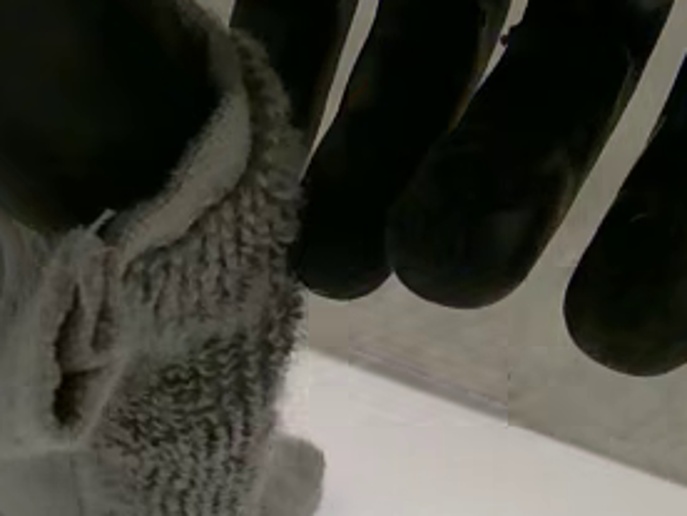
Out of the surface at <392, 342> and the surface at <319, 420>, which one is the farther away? surface at <392, 342>
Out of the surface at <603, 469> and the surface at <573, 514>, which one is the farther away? surface at <603, 469>
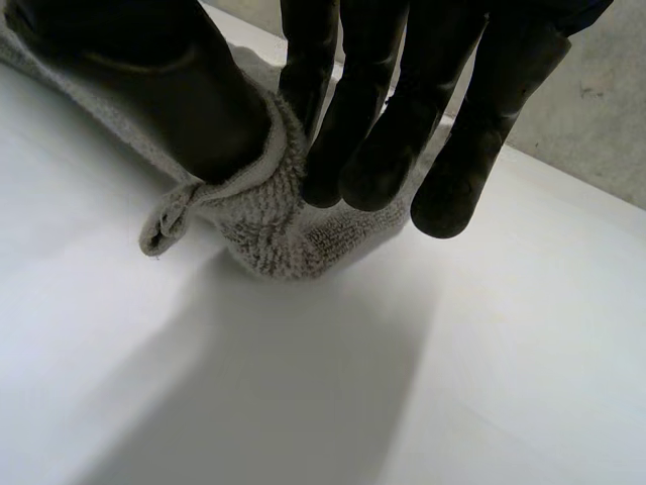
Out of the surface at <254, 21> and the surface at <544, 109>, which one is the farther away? surface at <254, 21>
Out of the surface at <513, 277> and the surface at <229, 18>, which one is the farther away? surface at <229, 18>
